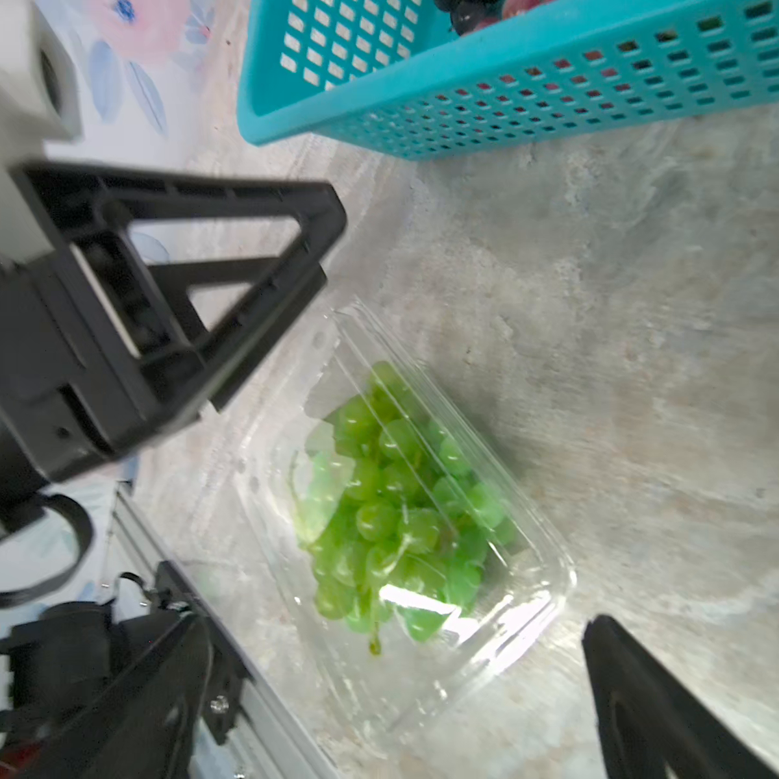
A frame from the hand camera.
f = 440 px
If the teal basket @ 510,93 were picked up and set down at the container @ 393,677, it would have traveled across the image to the left.
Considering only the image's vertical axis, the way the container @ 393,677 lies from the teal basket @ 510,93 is down.
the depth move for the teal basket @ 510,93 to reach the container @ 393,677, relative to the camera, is farther
